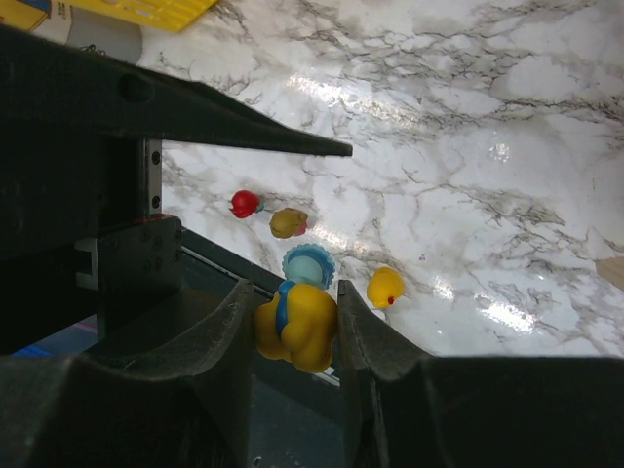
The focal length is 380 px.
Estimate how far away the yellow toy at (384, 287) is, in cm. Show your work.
Real span ≈ 3.7 cm
Endpoints: (373, 275), (395, 299)
Span in the image = sqrt((395 - 373)^2 + (299 - 275)^2) = 33 px
Distance from the camera = focal length * real span / span in the image = 380 * 3.7 / 33 = 42.6 cm
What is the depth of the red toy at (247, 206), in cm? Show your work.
Real span ≈ 3.3 cm
Endpoints: (247, 190), (247, 216)
Span in the image = 216 - 190 = 26 px
Distance from the camera = focal length * real span / span in the image = 380 * 3.3 / 26 = 48.2 cm
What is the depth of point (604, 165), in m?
0.390
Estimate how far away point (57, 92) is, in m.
0.097
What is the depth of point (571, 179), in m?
0.402
